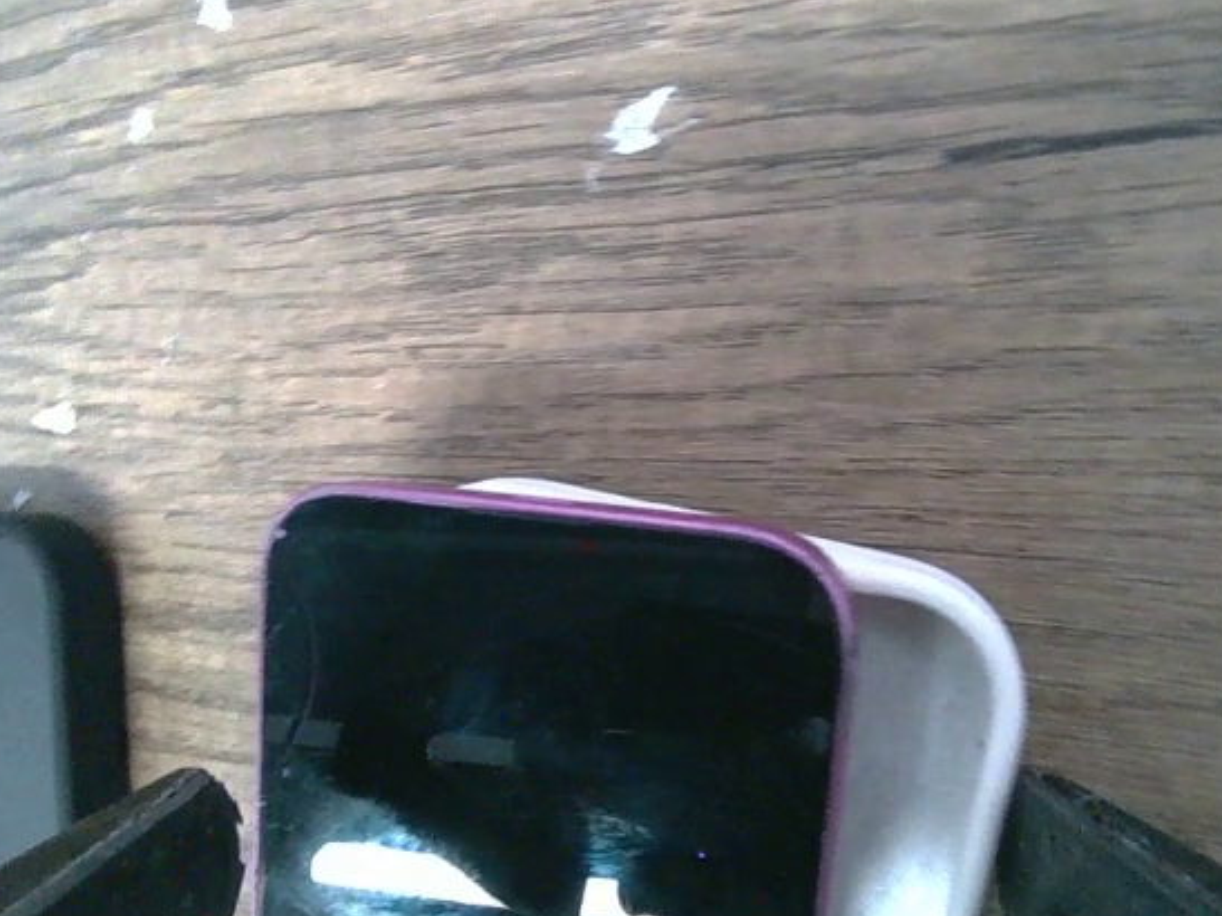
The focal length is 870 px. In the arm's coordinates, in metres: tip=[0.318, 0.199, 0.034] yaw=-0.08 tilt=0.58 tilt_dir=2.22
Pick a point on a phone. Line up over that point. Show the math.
Phone: at (550, 762)
Going straight down, the gripper lands at: (617, 826)
Gap right in the image: about -0.007 m
Gap up in the image: about 0.007 m
Image right, in the arm's axes = (cos(yaw), sin(yaw)) = (cos(-0.08), sin(-0.08)) = (0.997, -0.080)
Image up, in the arm's axes = (-sin(yaw), cos(yaw)) = (0.080, 0.997)
Move = gap right * image right + gap up * image up = -0.007 * (0.997, -0.080) + 0.007 * (0.080, 0.997) = (-0.006, 0.008) m
Goal = tip + move = (0.318, 0.199) + (-0.006, 0.008) = (0.312, 0.207) m
Distance to move = sqrt((-0.006)^2 + 0.008^2) = 0.010 m
Already lined up (within 0.02 m)? 0.010 < 0.02, so yes
